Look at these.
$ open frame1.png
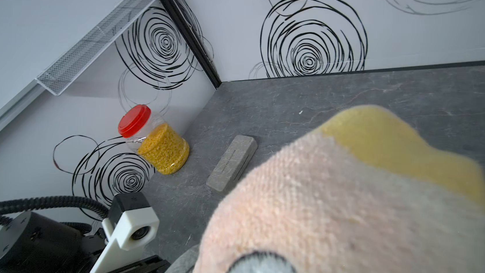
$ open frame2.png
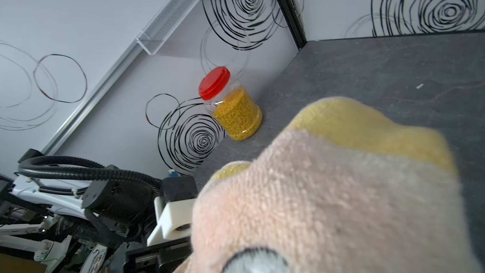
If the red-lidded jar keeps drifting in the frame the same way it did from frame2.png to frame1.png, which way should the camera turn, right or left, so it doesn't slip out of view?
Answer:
left
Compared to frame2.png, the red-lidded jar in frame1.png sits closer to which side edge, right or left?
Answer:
left
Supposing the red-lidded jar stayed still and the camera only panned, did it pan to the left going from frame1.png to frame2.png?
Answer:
yes
